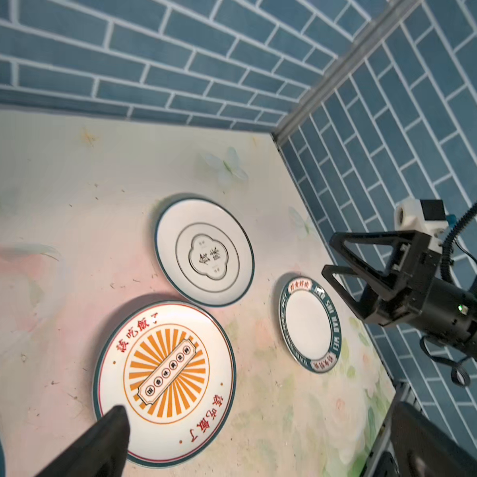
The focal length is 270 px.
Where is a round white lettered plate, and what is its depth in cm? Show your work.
Position in the image: (167, 371)
Edges: (122, 323), (210, 440)
Apparent size = √((210 − 122)² + (440 − 323)²) = 146 px
True size ≈ 18.3 cm
Depth = focal length × true size ÷ apparent size = 270 × 18.3 ÷ 146 = 33.8 cm
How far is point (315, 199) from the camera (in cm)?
77.0
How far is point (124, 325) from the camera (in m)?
0.32
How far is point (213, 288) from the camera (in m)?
0.44
